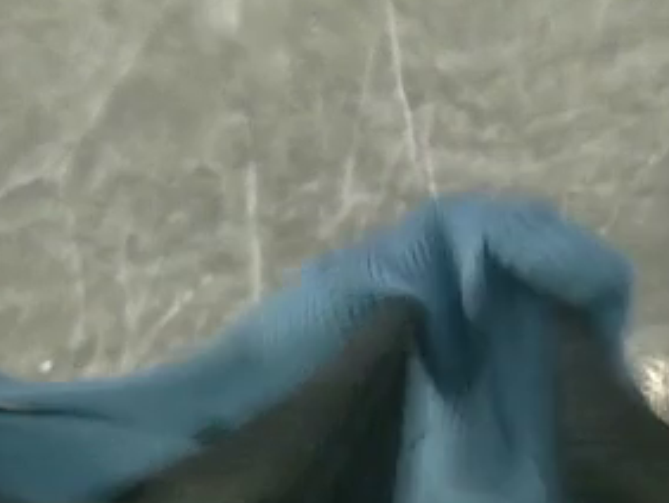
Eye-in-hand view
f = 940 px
Which is closest to the camera between the spot at pixel (285,461) and the spot at pixel (494,46)?
Answer:
The spot at pixel (285,461).
How far from the camera would you say the spot at pixel (423,112) is? I need it in inches. Round it.
Answer:
19 in.
From the camera's point of view, which is nearer: the spot at pixel (494,129) or the spot at pixel (136,138)?
Answer:
The spot at pixel (494,129).
